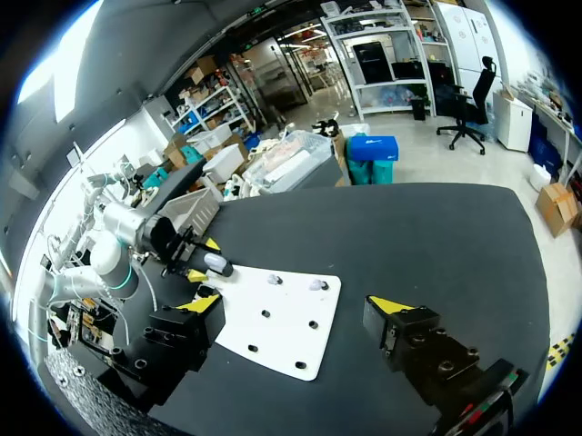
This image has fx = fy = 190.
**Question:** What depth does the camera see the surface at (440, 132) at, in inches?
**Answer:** about 64.1 inches

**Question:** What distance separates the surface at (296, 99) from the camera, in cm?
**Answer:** about 439.7 centimeters

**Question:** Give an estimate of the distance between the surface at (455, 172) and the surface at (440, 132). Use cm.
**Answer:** about 89.2 centimeters

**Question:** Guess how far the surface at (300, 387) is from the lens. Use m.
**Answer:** about 0.190 meters

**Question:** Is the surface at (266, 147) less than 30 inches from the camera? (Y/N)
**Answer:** N

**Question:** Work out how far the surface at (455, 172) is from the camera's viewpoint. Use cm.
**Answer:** about 120.0 centimeters

